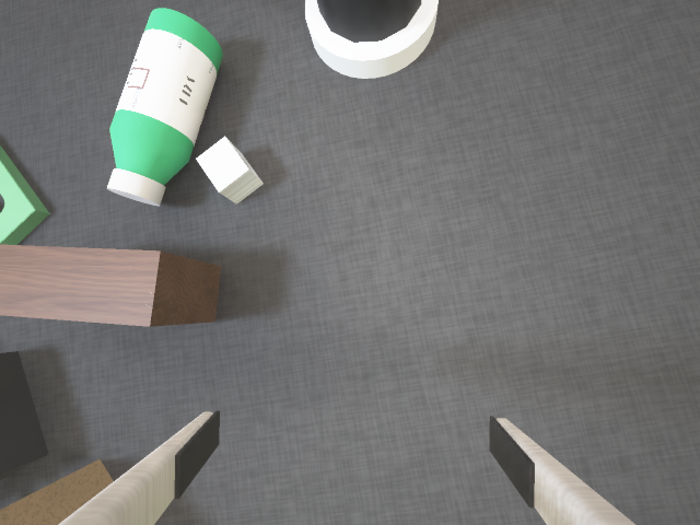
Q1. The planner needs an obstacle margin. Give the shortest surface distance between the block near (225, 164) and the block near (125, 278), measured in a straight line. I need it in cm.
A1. 4

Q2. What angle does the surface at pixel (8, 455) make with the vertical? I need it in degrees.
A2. 0

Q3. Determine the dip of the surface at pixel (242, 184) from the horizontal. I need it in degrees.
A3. 90

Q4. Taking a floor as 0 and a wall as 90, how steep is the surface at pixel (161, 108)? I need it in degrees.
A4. 41

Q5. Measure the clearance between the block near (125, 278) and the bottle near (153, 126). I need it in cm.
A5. 4

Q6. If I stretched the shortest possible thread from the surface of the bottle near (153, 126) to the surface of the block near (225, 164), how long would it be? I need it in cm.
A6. 1

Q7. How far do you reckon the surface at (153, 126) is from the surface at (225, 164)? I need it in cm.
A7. 5

